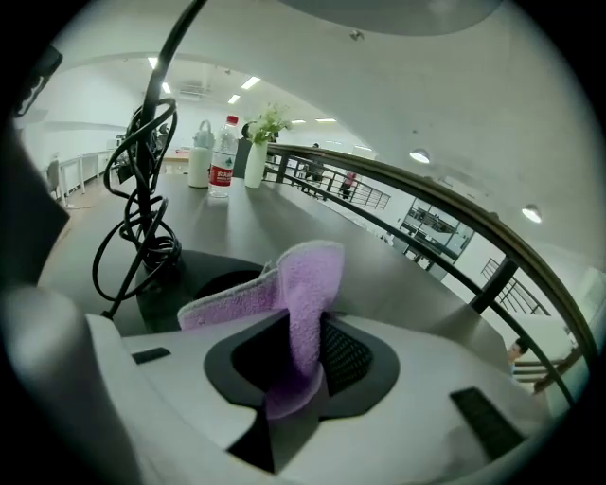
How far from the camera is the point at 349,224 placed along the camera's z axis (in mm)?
503

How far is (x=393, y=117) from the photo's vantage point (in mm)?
2595

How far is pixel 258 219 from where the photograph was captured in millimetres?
320

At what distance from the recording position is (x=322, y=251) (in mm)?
102

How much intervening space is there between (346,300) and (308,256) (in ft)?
0.40

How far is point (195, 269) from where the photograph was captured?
124 mm

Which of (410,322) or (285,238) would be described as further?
(285,238)

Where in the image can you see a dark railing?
[427, 223]

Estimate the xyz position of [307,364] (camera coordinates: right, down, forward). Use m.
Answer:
(0.002, 0.090, 0.084)

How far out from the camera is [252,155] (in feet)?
1.61

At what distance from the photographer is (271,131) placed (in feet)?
1.34

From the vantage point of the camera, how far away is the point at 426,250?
0.44 metres

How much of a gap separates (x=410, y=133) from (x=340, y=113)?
7.105 feet

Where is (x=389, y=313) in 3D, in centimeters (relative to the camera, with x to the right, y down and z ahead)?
(12.7, 11.0, 18.1)

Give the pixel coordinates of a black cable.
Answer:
(142,205)

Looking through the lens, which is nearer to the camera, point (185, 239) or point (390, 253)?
point (185, 239)

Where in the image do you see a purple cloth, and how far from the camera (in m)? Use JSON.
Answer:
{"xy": [308, 283], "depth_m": 0.095}

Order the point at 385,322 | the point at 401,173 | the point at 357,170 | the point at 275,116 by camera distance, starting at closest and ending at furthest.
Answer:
1. the point at 385,322
2. the point at 275,116
3. the point at 401,173
4. the point at 357,170

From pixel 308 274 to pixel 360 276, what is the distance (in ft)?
0.60

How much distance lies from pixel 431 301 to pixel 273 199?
53.8 centimetres
